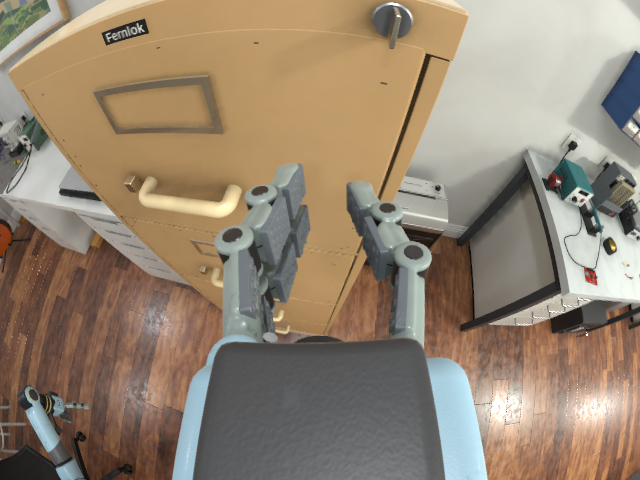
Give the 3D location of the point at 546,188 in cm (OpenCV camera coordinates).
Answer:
(86.8, -19.7, 76.9)

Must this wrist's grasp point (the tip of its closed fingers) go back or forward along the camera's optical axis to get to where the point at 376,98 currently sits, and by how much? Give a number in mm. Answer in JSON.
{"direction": "forward", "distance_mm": 22}

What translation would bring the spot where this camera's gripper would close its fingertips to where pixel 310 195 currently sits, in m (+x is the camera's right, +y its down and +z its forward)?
(-0.014, -0.028, 0.136)

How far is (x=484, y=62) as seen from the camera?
63.8cm

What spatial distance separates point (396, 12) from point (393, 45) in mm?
19

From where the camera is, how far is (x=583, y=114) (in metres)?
0.623

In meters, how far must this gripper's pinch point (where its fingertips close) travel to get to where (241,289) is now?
0.081

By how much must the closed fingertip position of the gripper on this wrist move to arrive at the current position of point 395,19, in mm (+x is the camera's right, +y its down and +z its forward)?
(33, -87, -48)

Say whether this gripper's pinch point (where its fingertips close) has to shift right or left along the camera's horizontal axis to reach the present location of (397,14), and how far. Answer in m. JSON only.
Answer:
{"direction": "right", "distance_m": 0.034}

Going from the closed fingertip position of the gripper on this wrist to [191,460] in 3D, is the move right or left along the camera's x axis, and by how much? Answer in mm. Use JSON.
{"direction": "left", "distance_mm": 29}

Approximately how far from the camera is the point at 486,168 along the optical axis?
1.048m

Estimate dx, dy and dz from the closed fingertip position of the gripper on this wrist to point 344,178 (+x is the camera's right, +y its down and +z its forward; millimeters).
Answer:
(19, -39, 104)

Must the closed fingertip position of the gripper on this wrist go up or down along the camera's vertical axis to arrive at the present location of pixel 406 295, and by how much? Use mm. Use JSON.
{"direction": "down", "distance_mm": 37}

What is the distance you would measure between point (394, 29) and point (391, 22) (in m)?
0.013

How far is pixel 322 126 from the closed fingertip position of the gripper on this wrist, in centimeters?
8.7

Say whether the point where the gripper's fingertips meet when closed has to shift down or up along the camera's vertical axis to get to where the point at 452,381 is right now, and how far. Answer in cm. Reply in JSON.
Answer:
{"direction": "down", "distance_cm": 4.9}

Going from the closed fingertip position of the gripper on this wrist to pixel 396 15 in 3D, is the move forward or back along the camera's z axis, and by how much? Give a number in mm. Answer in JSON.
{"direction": "back", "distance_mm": 50}

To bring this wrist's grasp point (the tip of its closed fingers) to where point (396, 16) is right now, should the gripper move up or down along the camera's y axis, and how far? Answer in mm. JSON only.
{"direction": "up", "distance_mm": 88}

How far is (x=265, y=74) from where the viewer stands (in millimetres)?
161

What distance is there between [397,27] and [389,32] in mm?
15
